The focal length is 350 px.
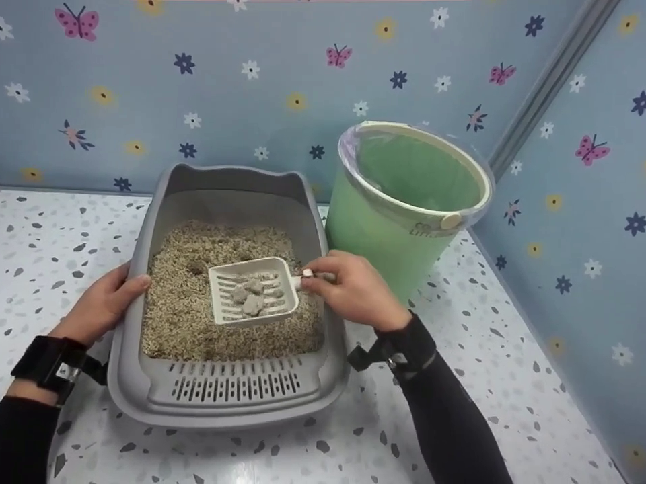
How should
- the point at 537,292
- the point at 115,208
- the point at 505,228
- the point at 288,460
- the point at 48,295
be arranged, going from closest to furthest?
1. the point at 288,460
2. the point at 48,295
3. the point at 115,208
4. the point at 537,292
5. the point at 505,228

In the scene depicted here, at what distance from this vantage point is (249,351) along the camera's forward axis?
1.893 ft

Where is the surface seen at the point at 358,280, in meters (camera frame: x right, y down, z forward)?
(0.045, 0.050, 0.454)

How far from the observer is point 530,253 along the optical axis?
2.823 feet

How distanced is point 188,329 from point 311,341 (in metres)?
0.20

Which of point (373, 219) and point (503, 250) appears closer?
point (373, 219)

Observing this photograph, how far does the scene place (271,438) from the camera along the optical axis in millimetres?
511

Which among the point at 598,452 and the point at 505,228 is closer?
the point at 598,452

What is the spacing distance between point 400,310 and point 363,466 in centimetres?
25.5

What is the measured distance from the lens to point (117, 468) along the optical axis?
447 millimetres

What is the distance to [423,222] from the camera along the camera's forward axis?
52.2 centimetres

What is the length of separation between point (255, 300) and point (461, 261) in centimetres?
58.4

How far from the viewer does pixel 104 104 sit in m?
0.70

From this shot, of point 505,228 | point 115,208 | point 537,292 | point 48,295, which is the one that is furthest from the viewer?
point 505,228

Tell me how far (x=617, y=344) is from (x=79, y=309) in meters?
0.90

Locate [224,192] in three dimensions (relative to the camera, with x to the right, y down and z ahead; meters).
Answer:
(-0.222, -0.111, 0.790)

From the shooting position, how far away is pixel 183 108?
72.8 cm

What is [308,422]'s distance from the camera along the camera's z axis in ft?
1.77

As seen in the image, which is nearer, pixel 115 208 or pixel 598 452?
pixel 598 452

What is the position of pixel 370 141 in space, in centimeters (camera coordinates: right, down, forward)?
(9.1, -19.4, 68.9)

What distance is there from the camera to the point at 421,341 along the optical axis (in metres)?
0.44

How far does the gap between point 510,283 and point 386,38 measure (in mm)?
652

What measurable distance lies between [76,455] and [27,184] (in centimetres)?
61.8
